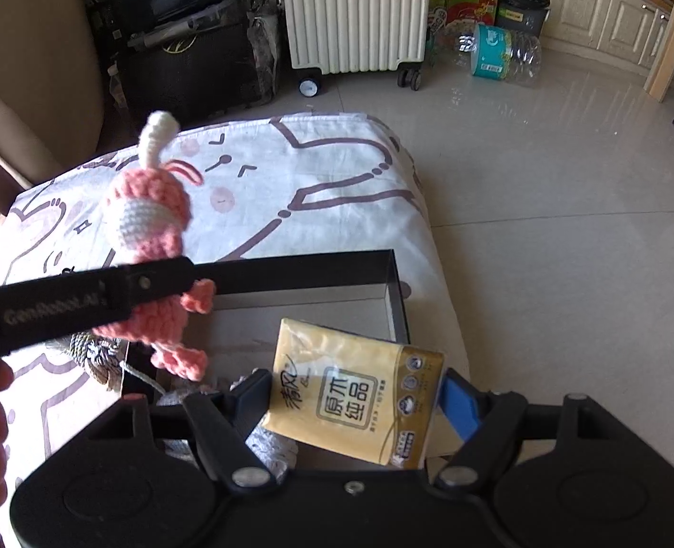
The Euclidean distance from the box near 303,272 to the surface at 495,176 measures 537 mm.
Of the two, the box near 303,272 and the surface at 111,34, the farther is the surface at 111,34.
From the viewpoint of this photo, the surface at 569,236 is 550 mm away.
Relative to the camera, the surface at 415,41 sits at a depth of 732 mm.
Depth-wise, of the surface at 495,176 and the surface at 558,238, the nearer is the surface at 558,238.
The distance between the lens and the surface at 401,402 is 118 mm.
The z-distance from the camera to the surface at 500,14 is 858 mm.
